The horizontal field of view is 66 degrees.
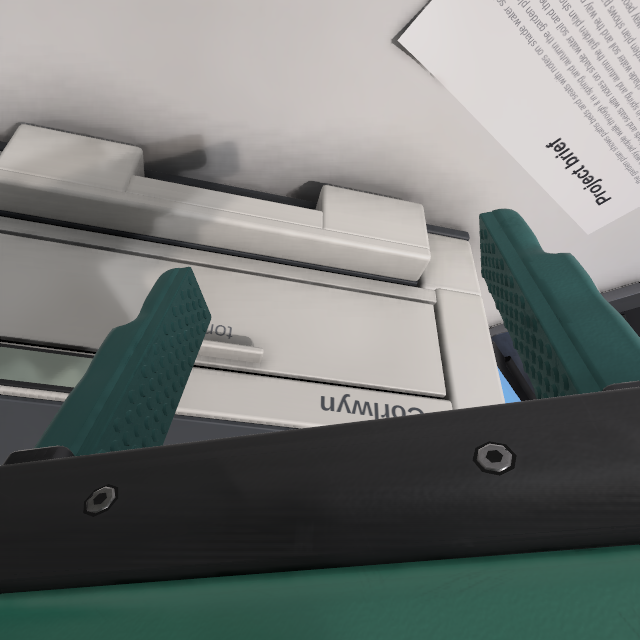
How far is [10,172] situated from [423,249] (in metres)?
0.232

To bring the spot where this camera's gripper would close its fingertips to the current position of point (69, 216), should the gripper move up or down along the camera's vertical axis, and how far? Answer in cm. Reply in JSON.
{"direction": "up", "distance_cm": 4.2}

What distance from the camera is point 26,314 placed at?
24.3 cm

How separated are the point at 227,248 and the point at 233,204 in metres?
0.026

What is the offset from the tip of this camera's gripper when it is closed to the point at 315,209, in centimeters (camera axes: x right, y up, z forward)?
(-0.8, 5.8, 17.8)

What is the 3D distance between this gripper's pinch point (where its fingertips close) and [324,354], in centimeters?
12.2

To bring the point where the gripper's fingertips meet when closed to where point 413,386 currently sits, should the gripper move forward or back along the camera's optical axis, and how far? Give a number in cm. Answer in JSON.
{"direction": "forward", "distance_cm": 11.9}

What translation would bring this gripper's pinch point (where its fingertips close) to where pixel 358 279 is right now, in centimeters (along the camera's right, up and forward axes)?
(1.9, 1.0, 15.6)

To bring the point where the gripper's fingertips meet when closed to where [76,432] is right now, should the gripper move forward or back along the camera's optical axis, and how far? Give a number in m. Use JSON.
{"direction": "back", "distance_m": 0.054}

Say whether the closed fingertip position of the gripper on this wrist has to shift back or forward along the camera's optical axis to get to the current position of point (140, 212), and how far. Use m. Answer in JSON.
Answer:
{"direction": "forward", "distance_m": 0.121}

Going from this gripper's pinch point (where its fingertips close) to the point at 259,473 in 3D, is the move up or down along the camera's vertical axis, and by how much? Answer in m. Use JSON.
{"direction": "down", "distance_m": 0.035}

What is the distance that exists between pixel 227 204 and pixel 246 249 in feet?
0.092

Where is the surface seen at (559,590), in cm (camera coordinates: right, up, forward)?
(2.1, -2.4, 4.4)

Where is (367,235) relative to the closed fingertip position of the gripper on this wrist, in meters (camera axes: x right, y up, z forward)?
(0.024, 0.035, 0.145)

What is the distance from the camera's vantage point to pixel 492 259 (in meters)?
0.128

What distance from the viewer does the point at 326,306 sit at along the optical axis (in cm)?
28.9

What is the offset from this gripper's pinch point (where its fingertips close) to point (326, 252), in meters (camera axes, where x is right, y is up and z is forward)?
(-0.001, 0.025, 0.144)

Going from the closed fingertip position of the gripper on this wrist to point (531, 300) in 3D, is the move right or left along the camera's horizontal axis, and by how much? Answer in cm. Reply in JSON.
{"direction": "right", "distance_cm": 3.9}

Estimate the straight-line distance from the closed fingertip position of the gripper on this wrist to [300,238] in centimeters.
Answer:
13.9

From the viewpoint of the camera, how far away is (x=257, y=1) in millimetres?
245
